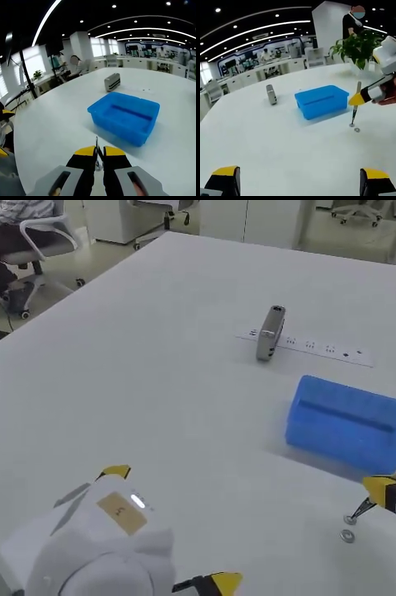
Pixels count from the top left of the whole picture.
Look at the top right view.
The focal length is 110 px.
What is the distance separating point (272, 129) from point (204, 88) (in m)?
2.997

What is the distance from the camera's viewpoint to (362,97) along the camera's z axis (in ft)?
0.750

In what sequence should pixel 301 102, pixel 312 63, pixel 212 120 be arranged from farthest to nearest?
pixel 312 63, pixel 212 120, pixel 301 102

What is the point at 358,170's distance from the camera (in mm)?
162

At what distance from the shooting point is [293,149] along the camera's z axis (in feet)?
0.818

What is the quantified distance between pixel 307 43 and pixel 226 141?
18.614 ft

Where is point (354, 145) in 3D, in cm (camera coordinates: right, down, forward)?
(13.1, 10.6, 22.3)

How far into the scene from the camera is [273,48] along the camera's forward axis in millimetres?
5116

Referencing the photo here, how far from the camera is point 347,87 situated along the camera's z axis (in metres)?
0.541

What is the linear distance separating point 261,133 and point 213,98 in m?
2.911

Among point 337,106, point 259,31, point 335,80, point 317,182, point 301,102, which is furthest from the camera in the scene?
point 259,31

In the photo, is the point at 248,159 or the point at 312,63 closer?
the point at 248,159

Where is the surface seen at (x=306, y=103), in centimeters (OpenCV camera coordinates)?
(3.3, 2.2, 44.3)

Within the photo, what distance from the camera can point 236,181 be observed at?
6.7 centimetres

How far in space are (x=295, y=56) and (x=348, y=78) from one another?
291.6cm

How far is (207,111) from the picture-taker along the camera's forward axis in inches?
93.65

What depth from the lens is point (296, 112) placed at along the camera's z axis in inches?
16.07

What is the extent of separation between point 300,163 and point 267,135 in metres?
0.146

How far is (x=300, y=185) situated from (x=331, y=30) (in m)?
3.553

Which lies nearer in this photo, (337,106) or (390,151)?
(390,151)

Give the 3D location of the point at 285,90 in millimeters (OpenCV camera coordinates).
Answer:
(-69, -42, 651)

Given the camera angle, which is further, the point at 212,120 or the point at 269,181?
the point at 212,120

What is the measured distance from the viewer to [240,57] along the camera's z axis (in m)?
4.890
